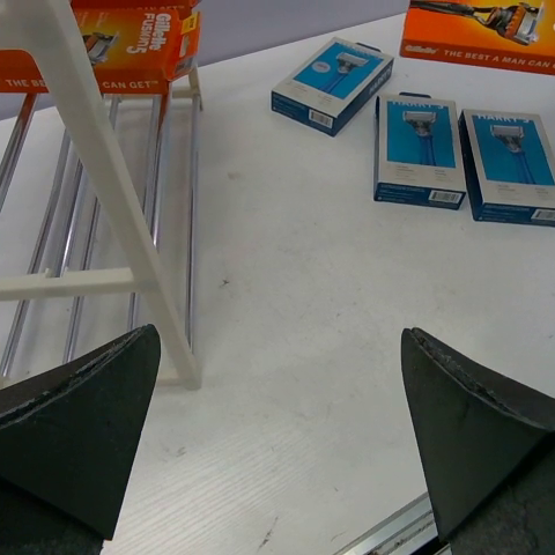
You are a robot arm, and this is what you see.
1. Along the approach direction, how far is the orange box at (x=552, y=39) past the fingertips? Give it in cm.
36.3cm
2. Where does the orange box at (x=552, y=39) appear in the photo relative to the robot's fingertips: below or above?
above
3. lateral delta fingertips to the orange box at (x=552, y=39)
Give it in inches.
9.4in right
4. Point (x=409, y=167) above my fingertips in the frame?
yes
